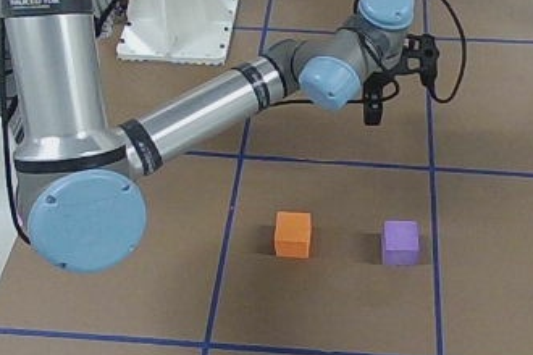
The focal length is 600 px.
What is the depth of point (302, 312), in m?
1.053
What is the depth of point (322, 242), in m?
1.132
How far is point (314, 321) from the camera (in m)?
1.041
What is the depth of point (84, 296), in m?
1.071
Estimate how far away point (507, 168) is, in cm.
123.2
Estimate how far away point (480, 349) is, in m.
1.015
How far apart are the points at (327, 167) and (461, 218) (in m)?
0.289
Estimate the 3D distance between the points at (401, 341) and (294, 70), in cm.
49.8
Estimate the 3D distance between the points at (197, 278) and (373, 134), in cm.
47.8
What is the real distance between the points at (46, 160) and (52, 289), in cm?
55.8
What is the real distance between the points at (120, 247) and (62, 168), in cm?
10.4
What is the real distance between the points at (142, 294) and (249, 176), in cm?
31.2
